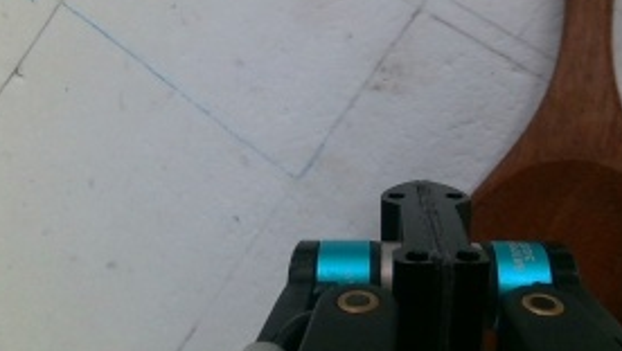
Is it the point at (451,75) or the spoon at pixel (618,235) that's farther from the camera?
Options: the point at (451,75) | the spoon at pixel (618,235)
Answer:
the point at (451,75)
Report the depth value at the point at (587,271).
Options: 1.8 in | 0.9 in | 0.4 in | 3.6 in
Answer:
3.6 in
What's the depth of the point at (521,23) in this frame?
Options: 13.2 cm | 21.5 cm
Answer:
13.2 cm
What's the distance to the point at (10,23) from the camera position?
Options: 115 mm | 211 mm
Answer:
211 mm
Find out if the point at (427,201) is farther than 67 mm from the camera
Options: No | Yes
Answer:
Yes
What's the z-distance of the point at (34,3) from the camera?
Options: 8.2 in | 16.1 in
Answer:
8.2 in
